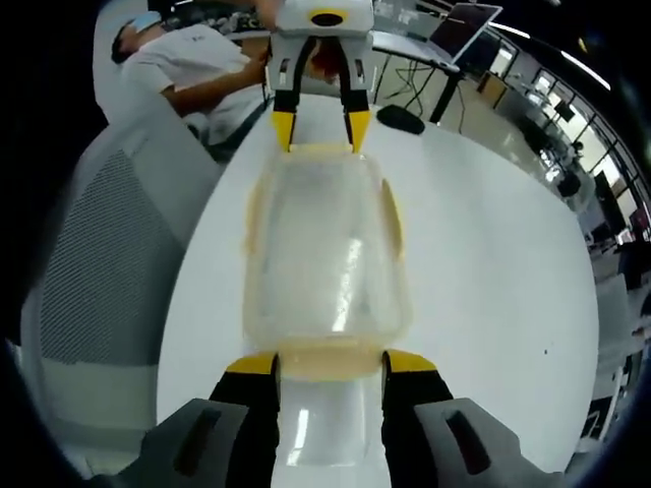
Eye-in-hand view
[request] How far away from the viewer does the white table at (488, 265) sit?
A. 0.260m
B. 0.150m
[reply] A.
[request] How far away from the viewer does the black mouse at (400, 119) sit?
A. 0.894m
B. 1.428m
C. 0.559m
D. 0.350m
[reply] D.
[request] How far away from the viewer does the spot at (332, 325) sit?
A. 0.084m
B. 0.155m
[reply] B.
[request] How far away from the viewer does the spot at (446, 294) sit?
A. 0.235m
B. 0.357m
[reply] A.
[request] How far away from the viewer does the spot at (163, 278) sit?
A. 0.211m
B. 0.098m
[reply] A.
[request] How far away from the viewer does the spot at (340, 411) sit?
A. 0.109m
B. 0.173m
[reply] B.
